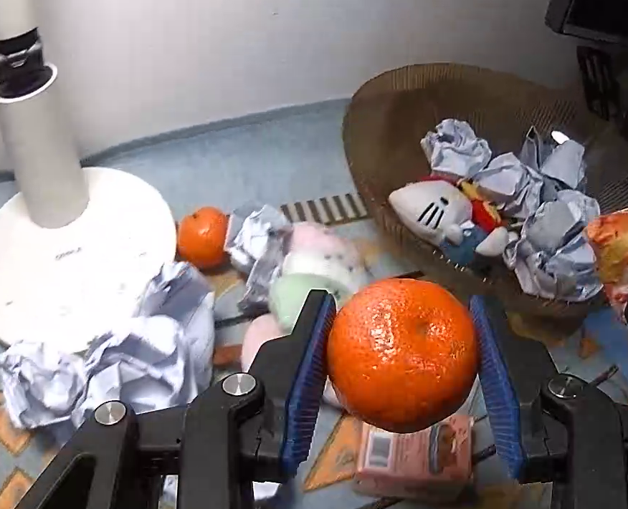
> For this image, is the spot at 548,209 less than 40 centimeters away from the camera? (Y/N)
Y
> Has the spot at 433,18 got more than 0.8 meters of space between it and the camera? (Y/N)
N
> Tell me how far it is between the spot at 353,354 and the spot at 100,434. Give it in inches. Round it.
2 inches
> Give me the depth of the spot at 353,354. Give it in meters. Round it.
0.10 meters
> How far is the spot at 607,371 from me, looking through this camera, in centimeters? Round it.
25 centimeters
